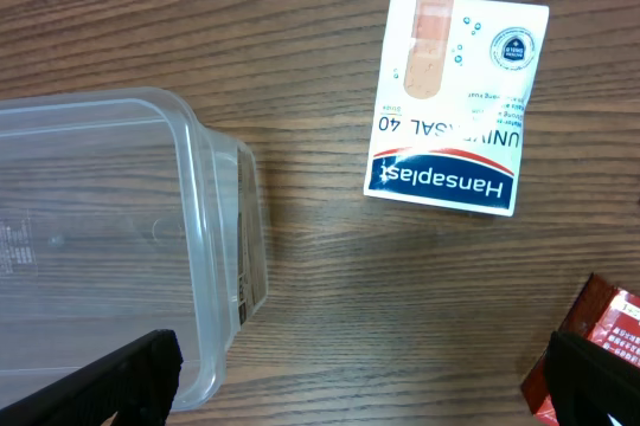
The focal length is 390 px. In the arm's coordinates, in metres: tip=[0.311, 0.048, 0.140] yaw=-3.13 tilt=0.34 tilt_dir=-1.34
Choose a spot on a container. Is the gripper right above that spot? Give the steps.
Container: at (121, 231)
Going straight down, the gripper lands at: (376, 244)
Gap right in the picture ≈ -0.176 m
Gap up in the picture ≈ 0.005 m
Picture right, in the arm's axes = (cos(yaw), sin(yaw)) = (cos(-3.13), sin(-3.13)) = (-1.000, -0.012)
Picture up, in the arm's axes = (-sin(yaw), cos(yaw)) = (0.012, -1.000)
Move = gap right × picture right + gap up × picture up = -0.176 × (-1.000, -0.012) + 0.005 × (0.012, -1.000) = (0.176, -0.003) m
Goal = tip + move = (0.311, 0.048) + (0.176, -0.003) = (0.487, 0.045) m
Length of the move = √(0.176² + (-0.003)²) = 0.176 m
Lined up (within 0.02 m)? 0.176 ≥ 0.02, so no
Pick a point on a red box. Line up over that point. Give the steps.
Red box: at (625, 324)
Going straight down, the gripper lands at: (376, 244)
Gap right in the picture ≈ 0.134 m
Gap up in the picture ≈ -0.035 m
Picture right, in the arm's axes = (cos(yaw), sin(yaw)) = (cos(-3.13), sin(-3.13)) = (-1.000, -0.012)
Picture up, in the arm's axes = (-sin(yaw), cos(yaw)) = (0.012, -1.000)
Move = gap right × picture right + gap up × picture up = 0.134 × (-1.000, -0.012) + (-0.035) × (0.012, -1.000) = (-0.134, 0.033) m
Goal = tip + move = (0.311, 0.048) + (-0.134, 0.033) = (0.177, 0.081) m
Length of the move = √((-0.134)² + 0.033²) = 0.138 m
Lined up before moving (within 0.02 m)? 0.138 ≥ 0.02, so no
